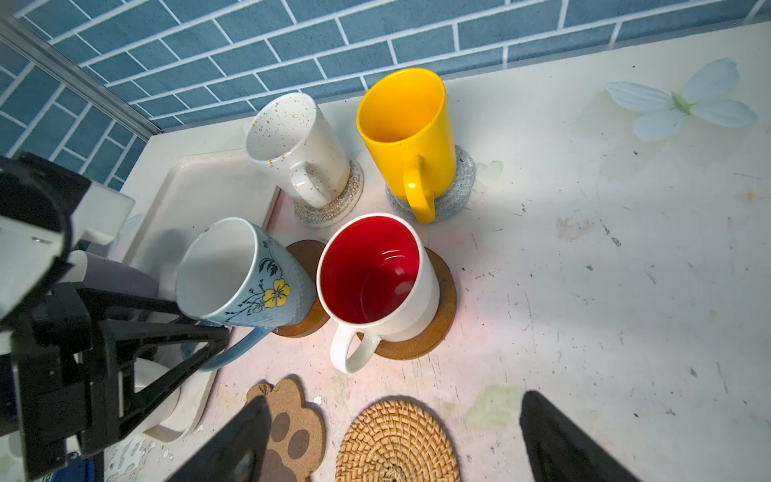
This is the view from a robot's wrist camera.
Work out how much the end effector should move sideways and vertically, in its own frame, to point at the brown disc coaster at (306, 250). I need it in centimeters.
It's 10.1 cm left and 6.1 cm down.
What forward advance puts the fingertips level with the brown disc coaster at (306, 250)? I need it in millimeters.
238 mm more.
